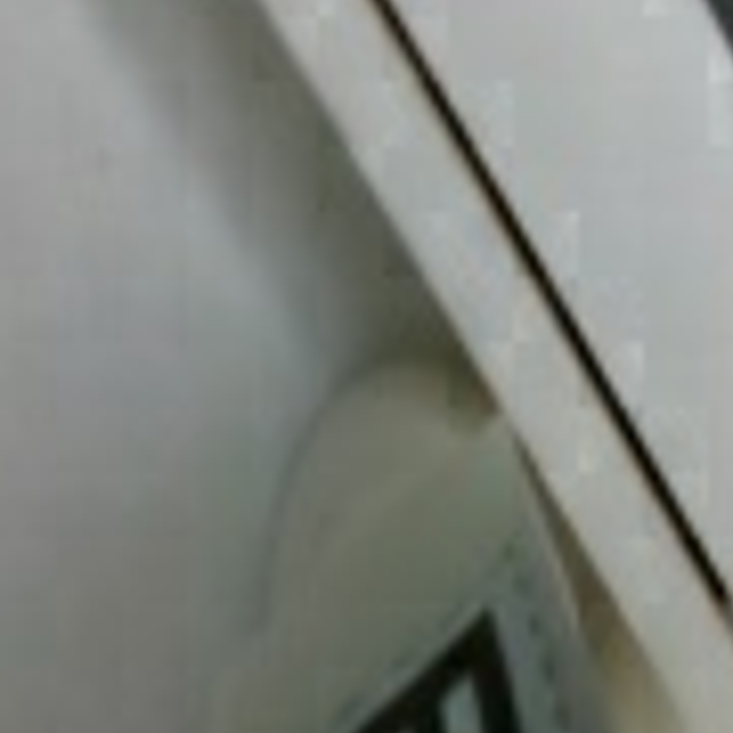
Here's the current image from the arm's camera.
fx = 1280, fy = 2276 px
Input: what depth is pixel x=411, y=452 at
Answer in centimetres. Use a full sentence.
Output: Pixel x=411, y=452 has a depth from the camera of 13.0 cm.
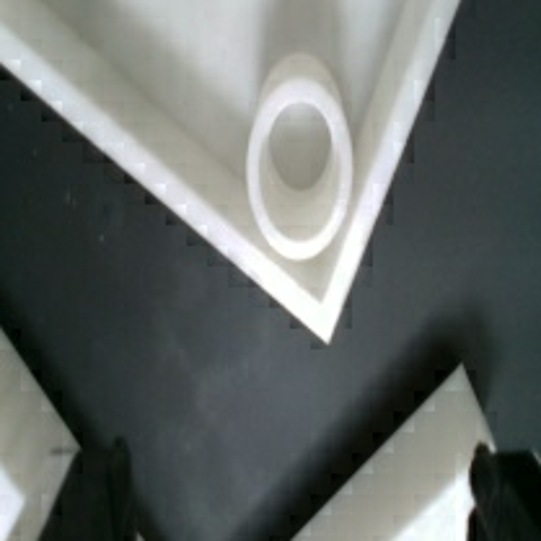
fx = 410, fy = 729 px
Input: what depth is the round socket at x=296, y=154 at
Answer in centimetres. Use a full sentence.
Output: The round socket at x=296, y=154 has a depth from the camera of 15.3 cm.
